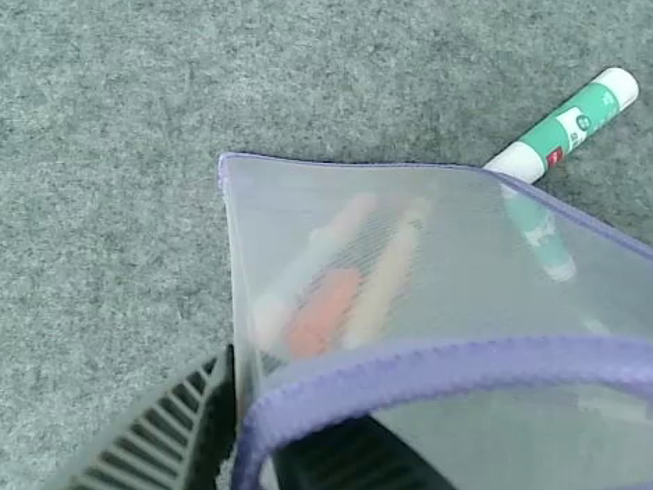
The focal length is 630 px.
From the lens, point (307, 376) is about 10.2 cm away.
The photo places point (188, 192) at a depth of 28.9 cm.
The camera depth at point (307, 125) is 30.0 cm.
